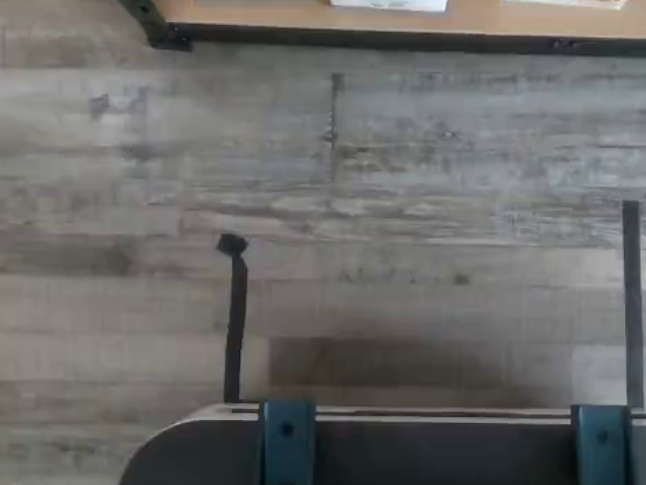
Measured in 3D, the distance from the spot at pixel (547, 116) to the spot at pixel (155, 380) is 0.554 m.
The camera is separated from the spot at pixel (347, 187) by 0.980 m.
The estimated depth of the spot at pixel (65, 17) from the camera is 1.028 m.
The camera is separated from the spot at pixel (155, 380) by 0.986 m.
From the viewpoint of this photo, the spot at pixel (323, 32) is 0.938 m away.
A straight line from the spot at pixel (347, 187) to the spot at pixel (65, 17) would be 0.397 m long.
